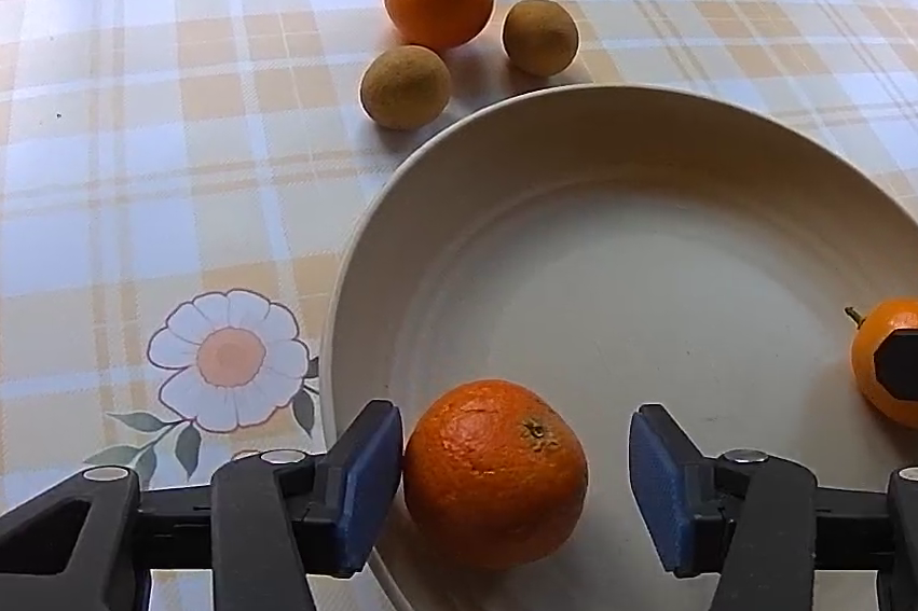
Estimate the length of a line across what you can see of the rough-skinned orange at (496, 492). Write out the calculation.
Actual size ≈ 3.5 cm
Opposite edges: (496, 379), (496, 571)
Size in pixels = 571 - 379 = 192 px
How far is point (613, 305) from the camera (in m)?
0.22
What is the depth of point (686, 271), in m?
0.23
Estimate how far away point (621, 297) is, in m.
0.22
